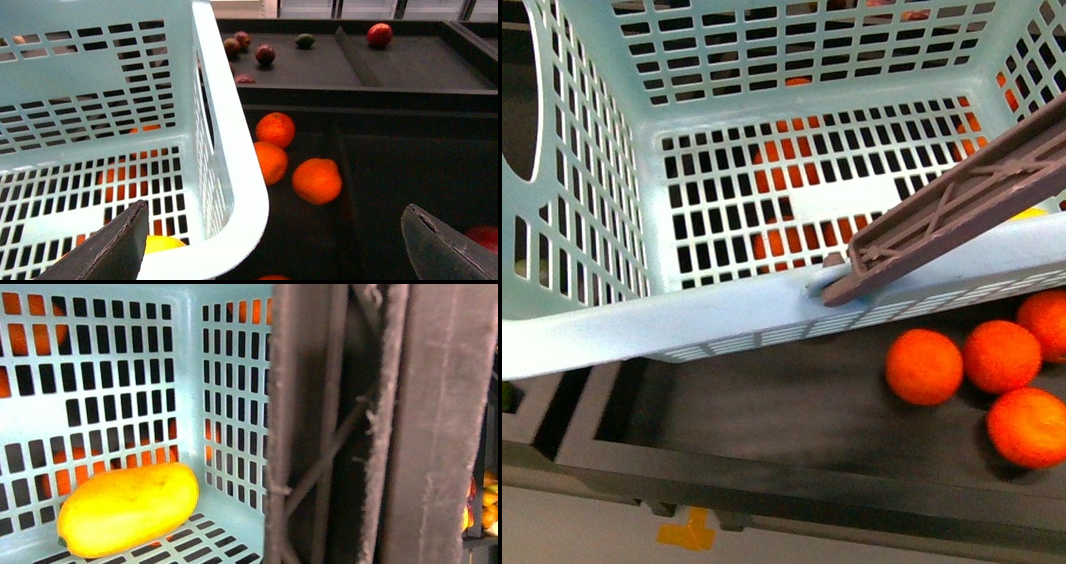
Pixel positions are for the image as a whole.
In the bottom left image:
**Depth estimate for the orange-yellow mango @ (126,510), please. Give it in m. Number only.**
0.257

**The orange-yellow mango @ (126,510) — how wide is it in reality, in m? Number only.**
0.058

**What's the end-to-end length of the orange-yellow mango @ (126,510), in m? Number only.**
0.101

